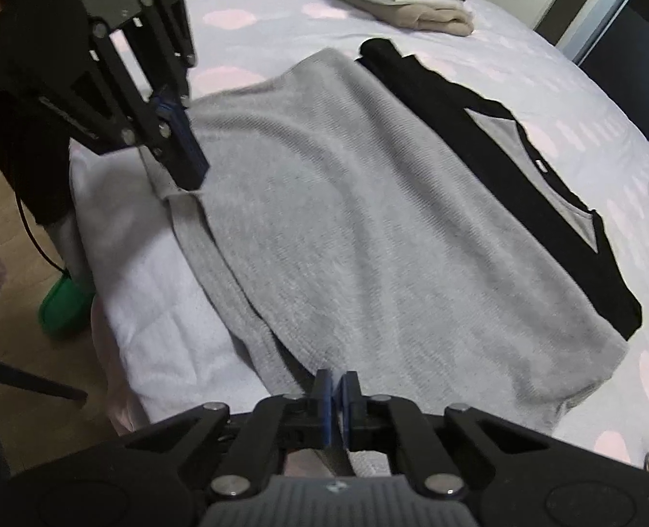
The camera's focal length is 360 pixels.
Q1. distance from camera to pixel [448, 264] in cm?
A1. 24.1 centimeters

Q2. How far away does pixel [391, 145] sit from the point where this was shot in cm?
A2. 27.0 centimeters

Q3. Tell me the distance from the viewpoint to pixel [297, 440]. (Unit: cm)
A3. 9.1 centimeters

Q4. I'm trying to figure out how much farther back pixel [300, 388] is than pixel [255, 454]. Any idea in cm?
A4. 11.5 centimeters

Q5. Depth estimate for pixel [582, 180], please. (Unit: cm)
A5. 42.9 centimeters

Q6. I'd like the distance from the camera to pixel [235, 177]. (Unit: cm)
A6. 23.8 centimeters

